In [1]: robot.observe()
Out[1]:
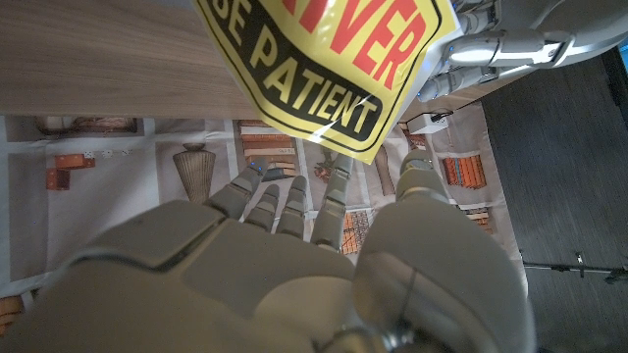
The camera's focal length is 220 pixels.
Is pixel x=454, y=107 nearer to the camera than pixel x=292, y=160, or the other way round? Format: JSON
{"value": "pixel x=292, y=160"}
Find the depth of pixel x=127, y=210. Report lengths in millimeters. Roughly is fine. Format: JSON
{"value_mm": 392}
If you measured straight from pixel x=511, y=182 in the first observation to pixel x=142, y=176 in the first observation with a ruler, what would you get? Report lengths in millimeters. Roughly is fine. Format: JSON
{"value_mm": 2109}
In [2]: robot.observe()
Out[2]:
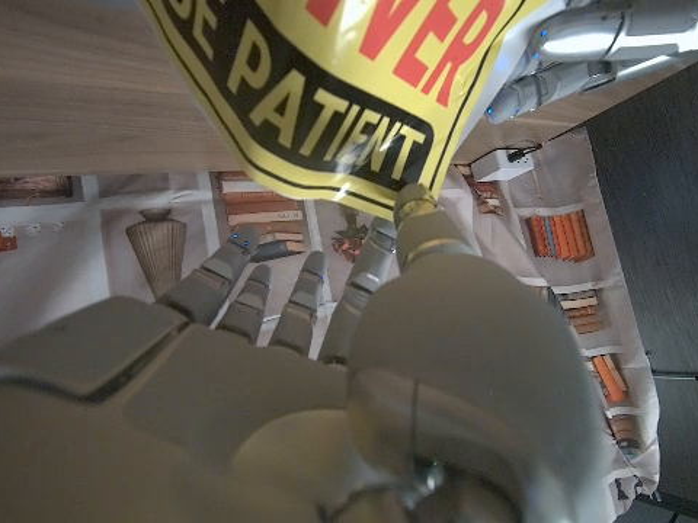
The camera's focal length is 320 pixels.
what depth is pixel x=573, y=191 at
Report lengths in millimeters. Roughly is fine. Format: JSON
{"value_mm": 939}
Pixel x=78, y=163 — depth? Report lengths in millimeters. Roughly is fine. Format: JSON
{"value_mm": 366}
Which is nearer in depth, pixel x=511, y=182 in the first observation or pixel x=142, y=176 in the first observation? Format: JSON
{"value": "pixel x=142, y=176 in the first observation"}
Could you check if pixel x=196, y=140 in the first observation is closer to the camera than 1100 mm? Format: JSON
{"value": true}
